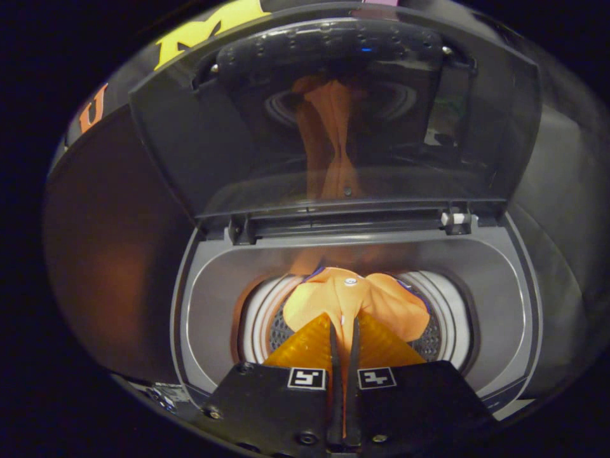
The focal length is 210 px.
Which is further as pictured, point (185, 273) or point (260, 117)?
point (185, 273)

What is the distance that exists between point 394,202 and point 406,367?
16.0 centimetres

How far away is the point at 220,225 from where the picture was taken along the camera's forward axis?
23.5cm

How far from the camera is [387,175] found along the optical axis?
0.547ft

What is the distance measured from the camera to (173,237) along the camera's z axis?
227mm

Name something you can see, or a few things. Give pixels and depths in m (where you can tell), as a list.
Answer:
- raised glossy dark lid (335, 121): 0.137 m
- washing machine (507, 287): 0.112 m
- orange garment (347, 299)

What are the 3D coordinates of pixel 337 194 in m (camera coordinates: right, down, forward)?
(0.031, -0.038, 0.192)

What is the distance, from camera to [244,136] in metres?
0.157

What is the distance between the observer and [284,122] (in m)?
0.144

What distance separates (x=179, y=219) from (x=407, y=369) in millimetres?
286

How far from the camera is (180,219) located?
0.235 meters

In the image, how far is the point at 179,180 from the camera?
0.668 feet

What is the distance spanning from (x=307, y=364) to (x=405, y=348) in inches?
2.05

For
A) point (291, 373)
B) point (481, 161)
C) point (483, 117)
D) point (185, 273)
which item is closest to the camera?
point (291, 373)

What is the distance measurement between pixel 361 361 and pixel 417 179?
0.567ft

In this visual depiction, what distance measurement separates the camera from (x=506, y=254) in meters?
0.125

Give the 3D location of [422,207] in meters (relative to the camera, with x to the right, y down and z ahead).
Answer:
(0.112, -0.025, 0.172)

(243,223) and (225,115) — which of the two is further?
(243,223)
